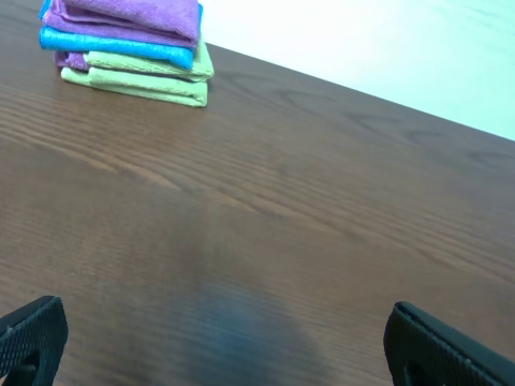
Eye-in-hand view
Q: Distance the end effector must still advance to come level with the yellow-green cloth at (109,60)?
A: approx. 12.8 in
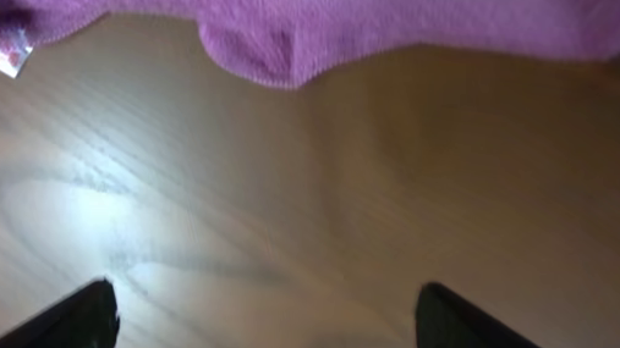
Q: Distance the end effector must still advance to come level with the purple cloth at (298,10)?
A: approx. 5.8 in
